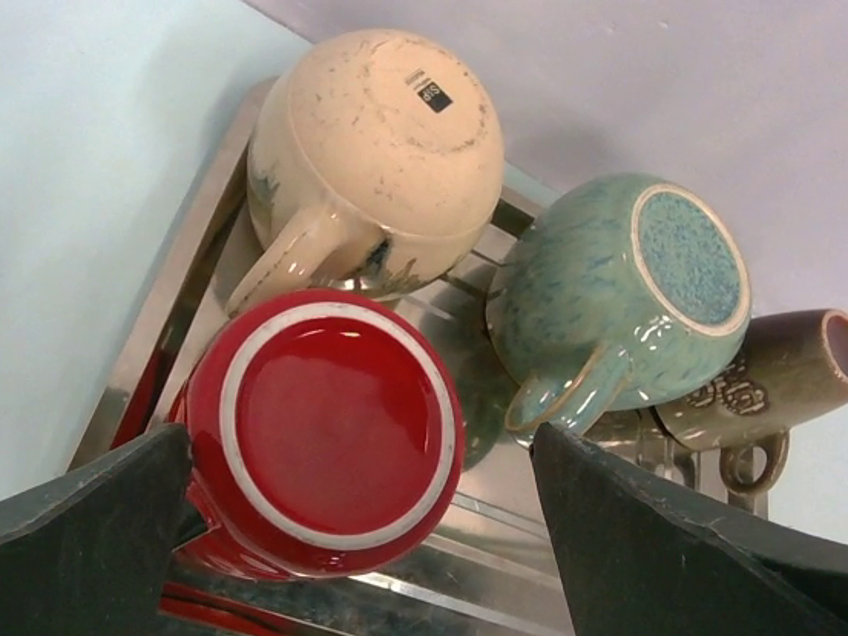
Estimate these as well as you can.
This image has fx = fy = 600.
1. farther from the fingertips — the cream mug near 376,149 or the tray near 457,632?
the tray
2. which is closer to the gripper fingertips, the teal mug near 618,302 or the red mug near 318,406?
the red mug
